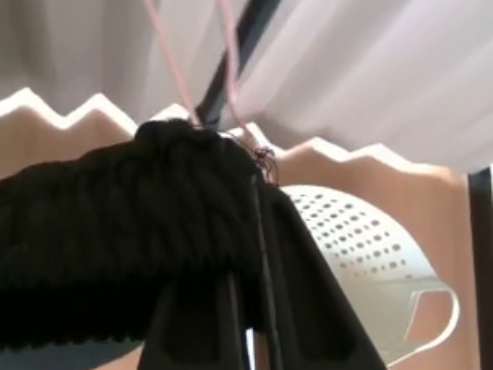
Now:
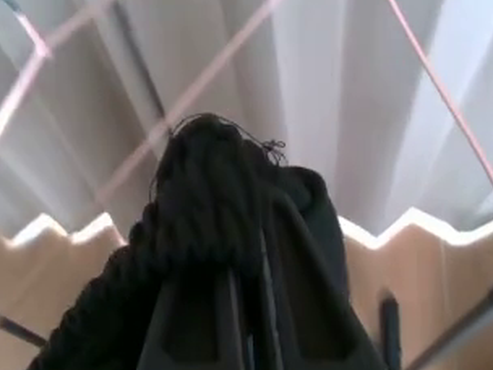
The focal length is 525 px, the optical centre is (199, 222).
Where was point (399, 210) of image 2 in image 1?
[161, 101]
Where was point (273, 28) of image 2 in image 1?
out of view
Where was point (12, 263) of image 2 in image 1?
out of view
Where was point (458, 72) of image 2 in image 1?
out of view
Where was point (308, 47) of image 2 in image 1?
out of view
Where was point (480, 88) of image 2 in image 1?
out of view
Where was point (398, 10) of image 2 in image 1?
out of view
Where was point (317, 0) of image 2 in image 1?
out of view
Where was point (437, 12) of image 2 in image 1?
out of view
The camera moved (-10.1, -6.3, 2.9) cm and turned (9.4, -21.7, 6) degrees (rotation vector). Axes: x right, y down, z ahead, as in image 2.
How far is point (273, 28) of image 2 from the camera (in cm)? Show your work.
Same point in image 1: out of view, so can't triangulate
Depth ≈ 73.9 cm
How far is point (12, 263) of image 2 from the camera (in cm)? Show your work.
Same point in image 1: out of view, so can't triangulate
Depth ≈ 154.4 cm
